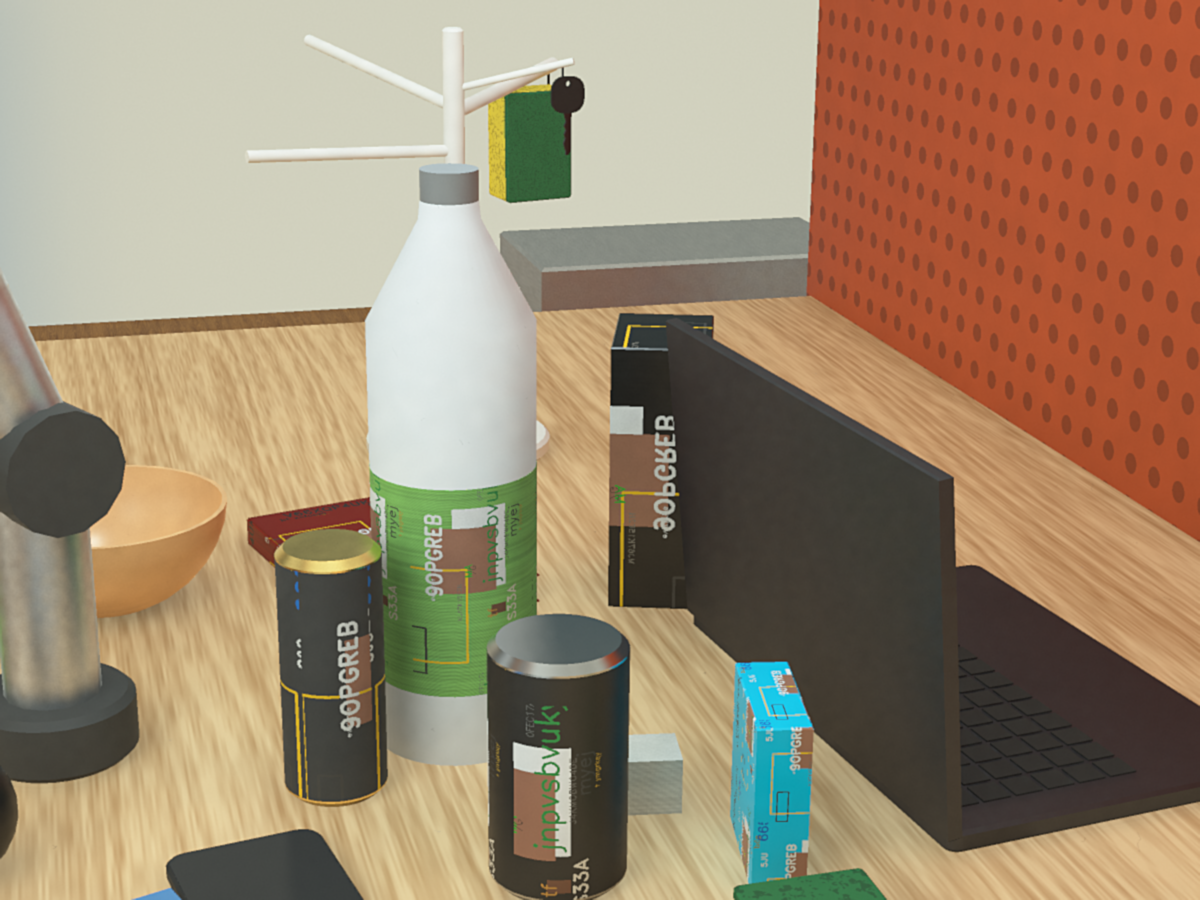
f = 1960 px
Prompt: How far is pixel column 41, row 587 away from the can seen at column 558, row 756 in cm? Leave out the unit.
Response: 29.9

Prompt: How far is the block seen at column 654, row 774 away from the sponge seen at column 527, row 147 in cm? Leave out the unit.
Response: 71.0

Prompt: How far is pixel column 287, row 328 away from the laptop seen at column 877, row 620 in cm? Leave out the unit.
Response: 104.8

Prompt: How far is pixel column 53, row 516 away from pixel column 593, row 530 in cm? Leave out the unit.
Response: 48.4

Prompt: How far is pixel column 740, row 266 away from pixel column 47, row 603 in cm? Leave out the unit.
Response: 137.2

Prompt: Is pixel column 517, row 882 nearer than 50 cm to the camera or not?
Response: nope

